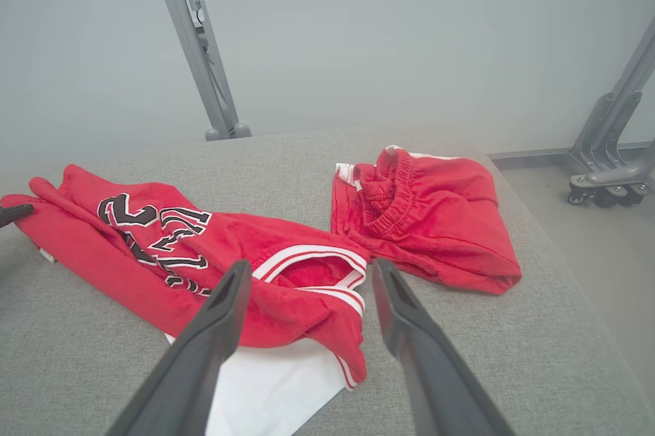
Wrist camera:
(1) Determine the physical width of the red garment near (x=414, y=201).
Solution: ~164 mm
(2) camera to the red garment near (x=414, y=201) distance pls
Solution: ~278 mm
